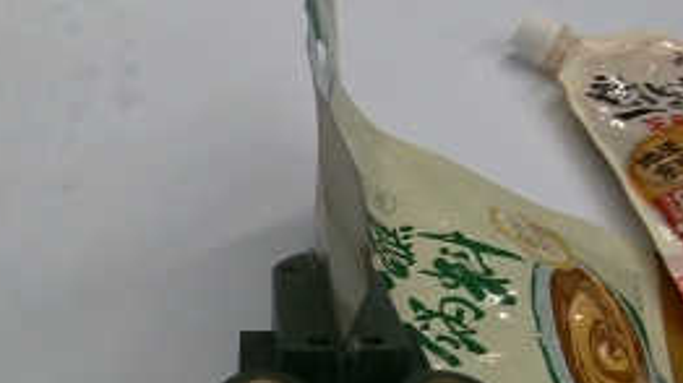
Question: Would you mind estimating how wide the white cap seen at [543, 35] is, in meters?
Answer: I'd estimate 0.022 meters.

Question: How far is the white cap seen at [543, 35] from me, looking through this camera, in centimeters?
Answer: It's 24.9 centimeters away.

